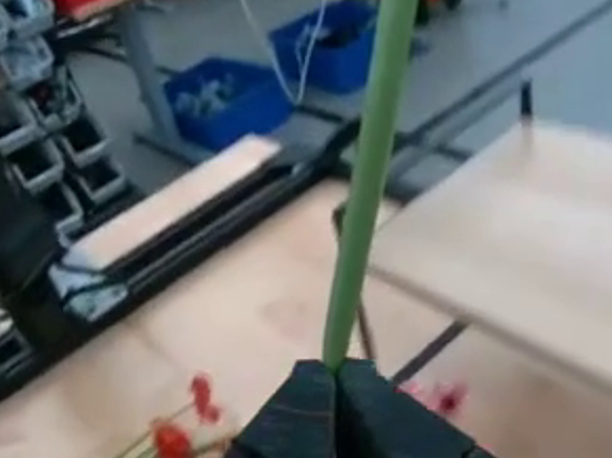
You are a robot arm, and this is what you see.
The distance between the lens and pixel <480, 200> is 18.6 inches.
The distance between the lens and pixel <13, 221> is 23.1 inches.
The estimated distance from pixel <13, 221> to pixel <278, 433> is 22.5 inches.
Between pixel <278, 433> and pixel <5, 64>, the greater distance from the camera belongs to pixel <5, 64>.
From the viewpoint of this photo, pixel <59, 320> is 25.7 inches away.
Pixel <202, 364> and pixel <186, 444> differ in depth, and the closer of them is pixel <186, 444>.
